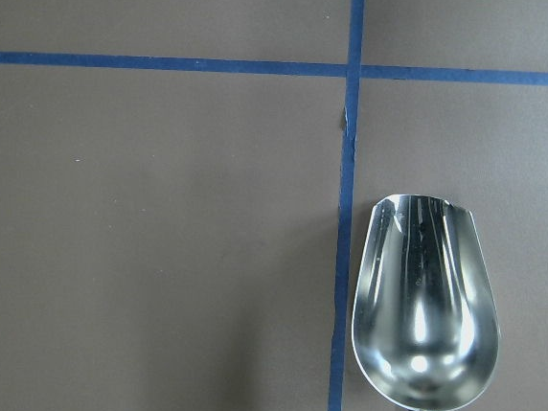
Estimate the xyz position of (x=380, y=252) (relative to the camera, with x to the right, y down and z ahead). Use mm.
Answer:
(79, 35, 331)

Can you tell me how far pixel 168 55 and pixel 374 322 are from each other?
0.260m

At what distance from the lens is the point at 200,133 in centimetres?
34.9

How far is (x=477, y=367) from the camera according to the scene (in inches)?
12.08

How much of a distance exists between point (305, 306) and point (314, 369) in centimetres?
4.9

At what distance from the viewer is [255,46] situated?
13.80 inches

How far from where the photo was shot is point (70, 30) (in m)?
0.356

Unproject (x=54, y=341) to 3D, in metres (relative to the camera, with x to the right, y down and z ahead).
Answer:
(-0.174, 0.108, 0.346)

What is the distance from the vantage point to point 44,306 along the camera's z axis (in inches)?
13.69

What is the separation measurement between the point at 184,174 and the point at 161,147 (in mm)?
29

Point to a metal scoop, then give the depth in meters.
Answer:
(424, 306), 0.321 meters

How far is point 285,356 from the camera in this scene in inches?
13.41

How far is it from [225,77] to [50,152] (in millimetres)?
154

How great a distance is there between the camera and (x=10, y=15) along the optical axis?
1.175 ft

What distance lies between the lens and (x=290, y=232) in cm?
34.4
